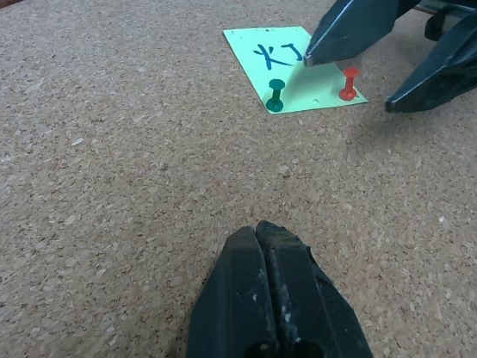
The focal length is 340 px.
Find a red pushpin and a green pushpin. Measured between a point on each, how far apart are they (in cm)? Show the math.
Red pushpin: pixel (347, 94), depth ≈ 15.7 cm
Green pushpin: pixel (275, 105), depth ≈ 14.8 cm
Gap in the image plane ≈ 3.6 cm
Depth gap = 15.7 - 14.8 = 0.9 cm
Straight-line distance = sqrt(gap in the image plane^2 + depth gap^2) = sqrt(3.6^2 + 0.9^2) = 3.7 cm
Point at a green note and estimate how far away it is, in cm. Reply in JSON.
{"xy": [269, 53], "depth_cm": 17.7}
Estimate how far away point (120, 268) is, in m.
0.097
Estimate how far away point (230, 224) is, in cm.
11.0
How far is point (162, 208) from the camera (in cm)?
11.1
